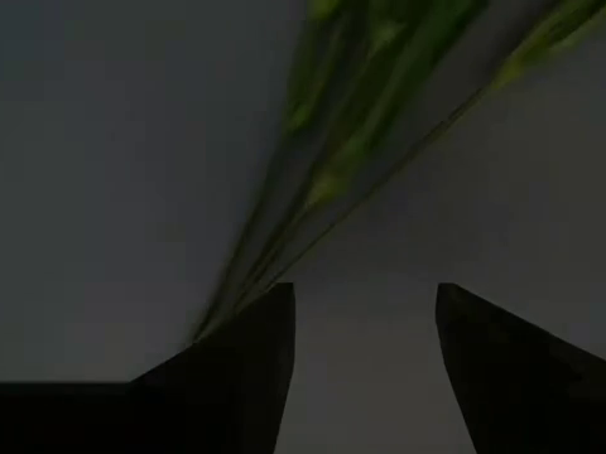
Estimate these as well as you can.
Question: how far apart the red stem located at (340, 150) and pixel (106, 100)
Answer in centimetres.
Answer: about 6 cm

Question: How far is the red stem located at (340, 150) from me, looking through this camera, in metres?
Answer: about 0.11 m

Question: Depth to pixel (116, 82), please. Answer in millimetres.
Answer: about 108 mm

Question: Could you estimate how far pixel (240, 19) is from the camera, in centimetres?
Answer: about 10 cm

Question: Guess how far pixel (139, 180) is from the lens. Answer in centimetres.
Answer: about 12 cm

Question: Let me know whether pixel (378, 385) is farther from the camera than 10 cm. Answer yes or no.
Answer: yes

